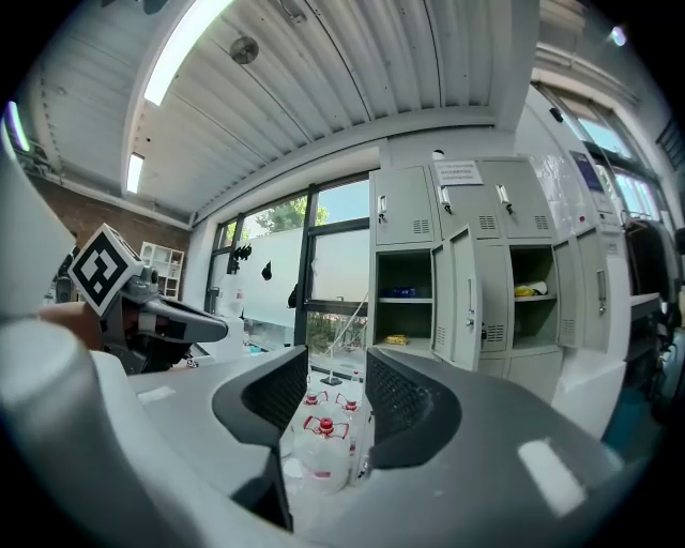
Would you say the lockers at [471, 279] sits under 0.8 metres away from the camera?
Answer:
Yes
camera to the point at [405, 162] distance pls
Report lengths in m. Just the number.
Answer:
1.180
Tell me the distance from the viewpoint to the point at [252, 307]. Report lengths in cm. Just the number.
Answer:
215.0
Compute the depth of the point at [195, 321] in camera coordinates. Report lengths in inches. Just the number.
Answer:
5.5
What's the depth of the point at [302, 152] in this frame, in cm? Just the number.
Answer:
162.7
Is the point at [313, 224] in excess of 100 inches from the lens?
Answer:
No
